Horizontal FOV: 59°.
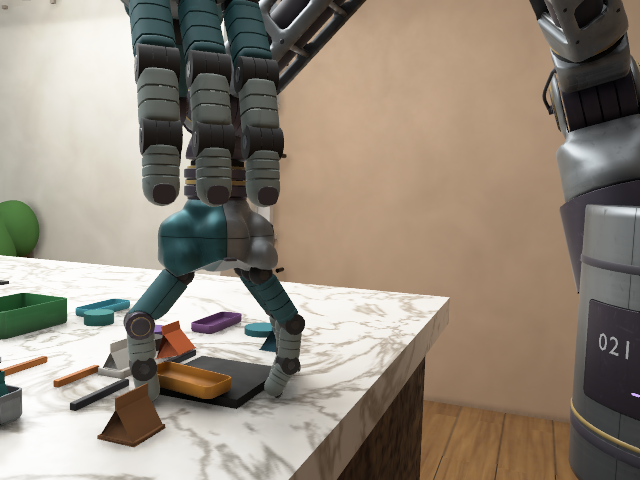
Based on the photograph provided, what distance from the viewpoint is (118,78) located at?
3.372 m

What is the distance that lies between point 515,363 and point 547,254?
622 mm

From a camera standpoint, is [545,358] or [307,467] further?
[545,358]

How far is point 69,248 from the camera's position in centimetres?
360.3

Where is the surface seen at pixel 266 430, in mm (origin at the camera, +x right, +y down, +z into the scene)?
(-61, 218, 652)

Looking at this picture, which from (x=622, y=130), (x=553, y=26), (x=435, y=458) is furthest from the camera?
(x=435, y=458)

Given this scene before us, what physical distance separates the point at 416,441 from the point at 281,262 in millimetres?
2217

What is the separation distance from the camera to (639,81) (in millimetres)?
884

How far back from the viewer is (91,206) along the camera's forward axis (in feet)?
11.532

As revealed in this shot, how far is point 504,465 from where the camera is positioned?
2548 mm

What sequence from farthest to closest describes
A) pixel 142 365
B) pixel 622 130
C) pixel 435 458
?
pixel 435 458 → pixel 622 130 → pixel 142 365

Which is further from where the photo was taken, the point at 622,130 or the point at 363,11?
the point at 363,11

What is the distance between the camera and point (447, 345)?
3.249 m

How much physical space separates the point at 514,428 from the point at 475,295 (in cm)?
71.6

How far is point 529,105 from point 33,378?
2.814m

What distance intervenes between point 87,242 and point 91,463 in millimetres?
3229

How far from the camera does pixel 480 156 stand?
3109 mm

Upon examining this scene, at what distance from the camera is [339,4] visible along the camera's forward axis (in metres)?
0.656

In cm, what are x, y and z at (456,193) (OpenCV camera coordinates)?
(75.8, -25.8, 316.9)

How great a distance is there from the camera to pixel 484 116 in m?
3.086

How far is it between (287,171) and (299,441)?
2.976 meters

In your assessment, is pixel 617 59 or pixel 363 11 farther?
pixel 363 11

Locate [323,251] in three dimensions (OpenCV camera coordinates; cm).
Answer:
(2.1, 7.0, 347.9)
